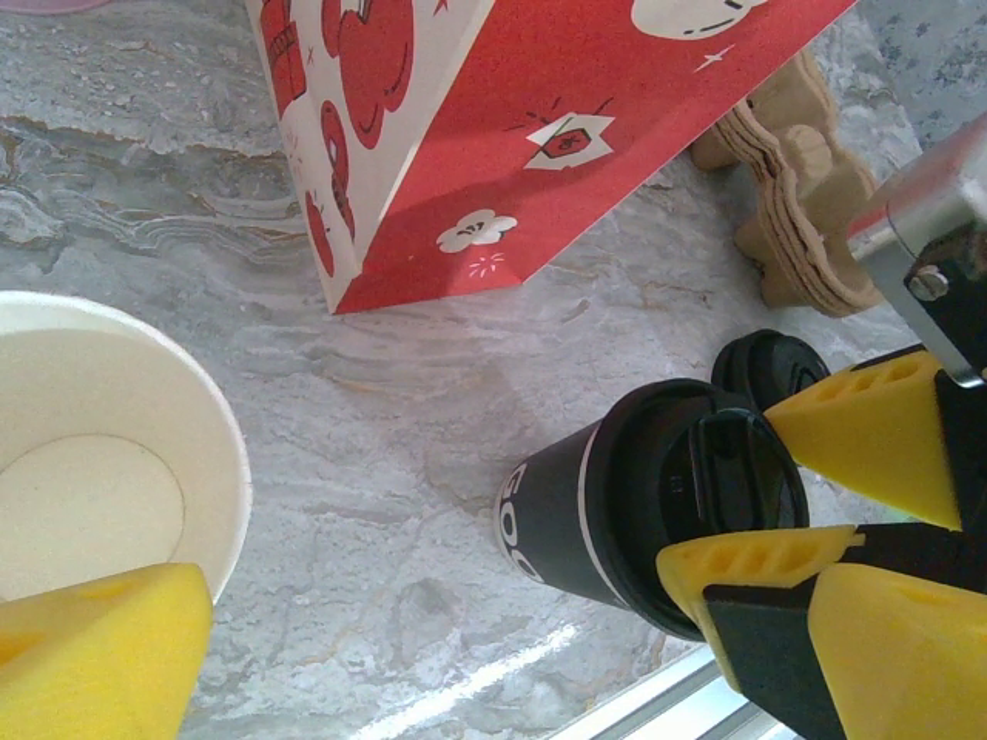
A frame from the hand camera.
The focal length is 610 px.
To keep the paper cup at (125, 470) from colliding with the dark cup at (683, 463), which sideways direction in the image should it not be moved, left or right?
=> right
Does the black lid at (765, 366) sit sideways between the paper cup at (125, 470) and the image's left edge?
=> no
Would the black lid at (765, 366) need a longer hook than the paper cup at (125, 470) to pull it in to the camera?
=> yes
